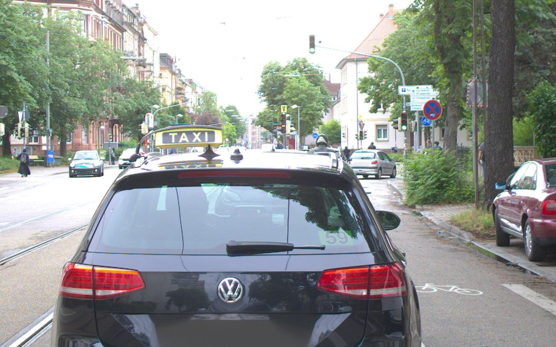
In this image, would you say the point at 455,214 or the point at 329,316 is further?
the point at 455,214

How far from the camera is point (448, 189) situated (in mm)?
31714

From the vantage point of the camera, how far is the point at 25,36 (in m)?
74.7

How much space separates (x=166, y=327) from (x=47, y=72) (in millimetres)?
76722

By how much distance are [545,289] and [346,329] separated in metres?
8.79

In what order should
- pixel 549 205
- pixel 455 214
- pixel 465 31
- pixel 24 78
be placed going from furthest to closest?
pixel 24 78
pixel 465 31
pixel 455 214
pixel 549 205

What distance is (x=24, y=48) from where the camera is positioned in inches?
2987

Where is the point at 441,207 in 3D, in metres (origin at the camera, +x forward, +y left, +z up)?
(30.58, -4.21, -0.87)

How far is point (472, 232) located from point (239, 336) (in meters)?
16.6

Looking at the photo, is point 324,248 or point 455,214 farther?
point 455,214

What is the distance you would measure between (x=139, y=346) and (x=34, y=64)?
76.3m

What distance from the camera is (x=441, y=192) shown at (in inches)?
1243

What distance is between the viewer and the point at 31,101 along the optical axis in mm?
75836

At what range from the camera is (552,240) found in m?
15.9

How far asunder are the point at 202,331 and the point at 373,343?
731 millimetres

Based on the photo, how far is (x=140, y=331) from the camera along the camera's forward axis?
5.07 m

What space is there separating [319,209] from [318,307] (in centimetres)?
45

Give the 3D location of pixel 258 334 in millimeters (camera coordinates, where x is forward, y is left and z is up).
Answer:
(4998, 83, -673)

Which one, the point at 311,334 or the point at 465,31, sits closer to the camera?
the point at 311,334

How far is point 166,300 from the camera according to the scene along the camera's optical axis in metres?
5.00

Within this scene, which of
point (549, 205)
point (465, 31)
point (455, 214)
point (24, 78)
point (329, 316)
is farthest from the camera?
point (24, 78)

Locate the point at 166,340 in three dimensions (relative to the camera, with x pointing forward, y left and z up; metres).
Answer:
(5.01, 0.47, -0.70)

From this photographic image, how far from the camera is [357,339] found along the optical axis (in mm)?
5078
